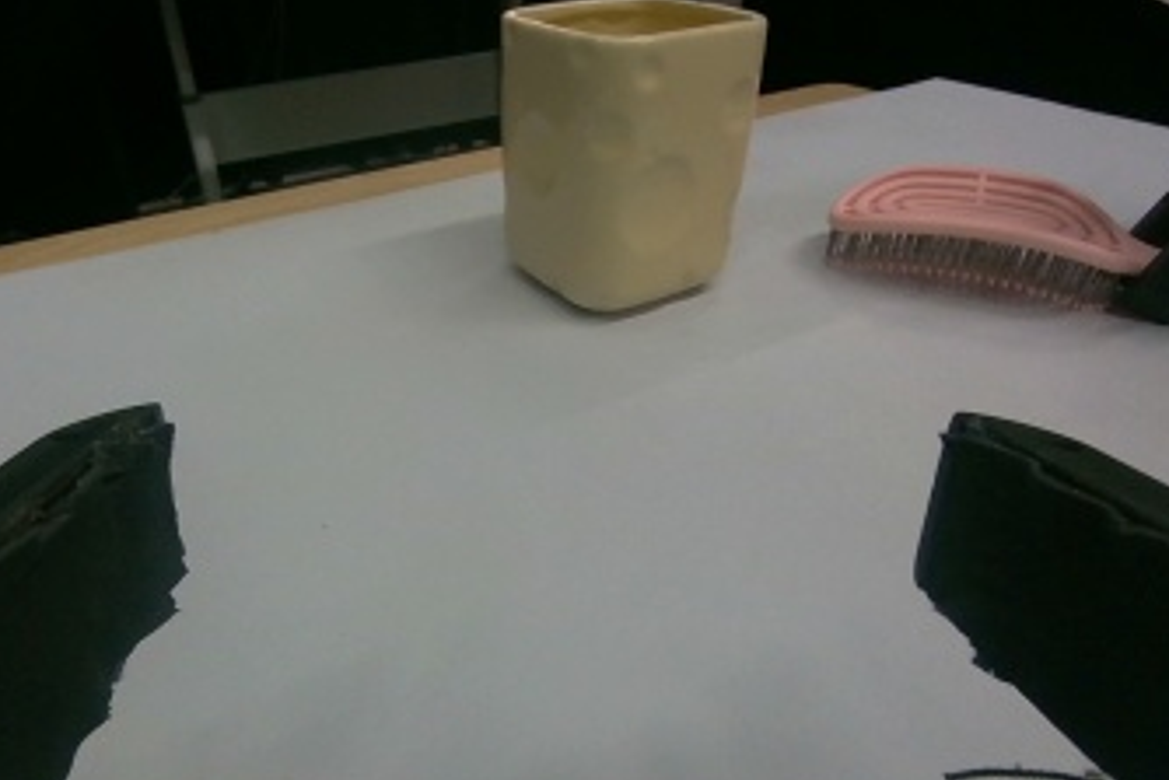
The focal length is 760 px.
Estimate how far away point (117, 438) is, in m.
0.08
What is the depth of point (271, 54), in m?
1.65
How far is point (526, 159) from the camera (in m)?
0.32
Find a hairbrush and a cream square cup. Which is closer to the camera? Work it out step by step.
Hairbrush: pixel (988, 232), depth ≈ 32.4 cm
Cream square cup: pixel (631, 68), depth ≈ 26.2 cm
Depths: 26.2 < 32.4
Answer: cream square cup
